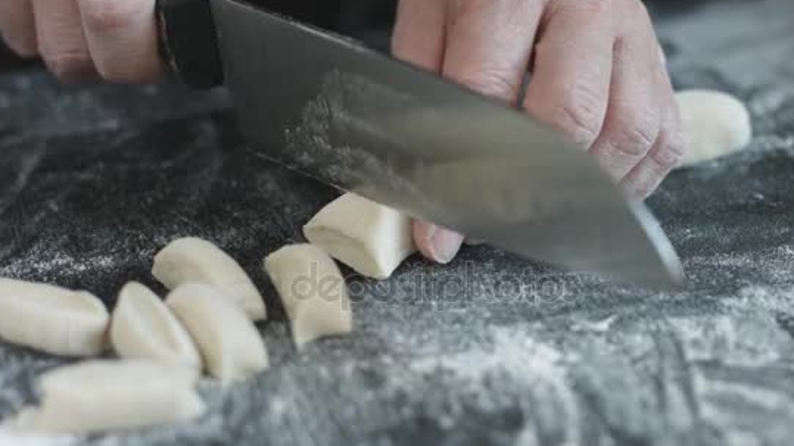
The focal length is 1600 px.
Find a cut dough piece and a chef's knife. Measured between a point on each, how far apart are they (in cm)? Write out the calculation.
Cut dough piece: at (112, 398), depth ≈ 46.6 cm
Chef's knife: at (408, 139), depth ≈ 51.3 cm
Gap in the image plane ≈ 11.5 cm
Depth gap = 51.3 - 46.6 = 4.7 cm
Straight-line distance = √(gap in the image plane² + depth gap²) = √(11.5² + 4.7²) = 12.4 cm
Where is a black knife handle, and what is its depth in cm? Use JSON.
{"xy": [189, 28], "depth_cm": 56.4}
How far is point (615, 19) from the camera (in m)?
0.542
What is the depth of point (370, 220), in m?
0.531
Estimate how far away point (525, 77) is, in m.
0.545
